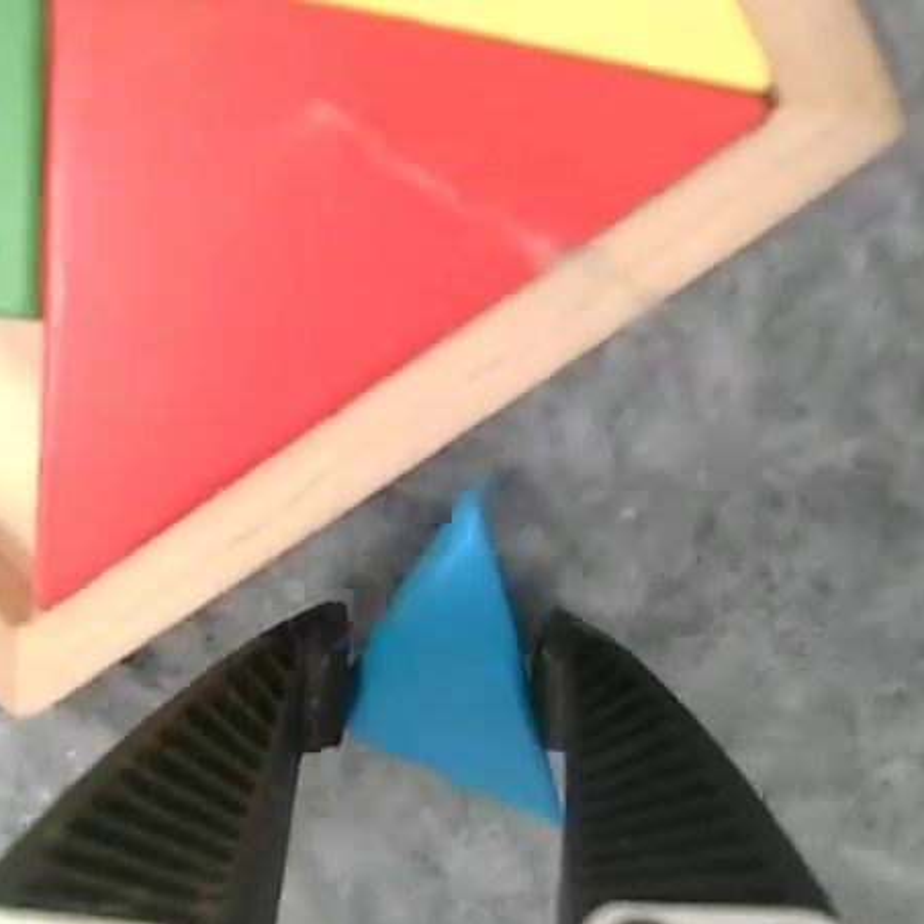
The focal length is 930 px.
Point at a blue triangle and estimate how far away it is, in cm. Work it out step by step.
Position in the image: (444, 704)
Opposite edges: (358, 698), (520, 656)
Size in the image = sqrt((520 - 358)**2 + (698 - 656)**2) = 167 px
True size ~ 2.1 cm
Distance from the camera = focal length * true size / size in the image = 930 * 2.1 / 167 = 11.7 cm
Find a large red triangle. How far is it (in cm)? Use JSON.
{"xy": [293, 189], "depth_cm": 9.4}
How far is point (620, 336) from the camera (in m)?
0.110
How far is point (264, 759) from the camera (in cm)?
9.7
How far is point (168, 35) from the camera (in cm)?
8.9
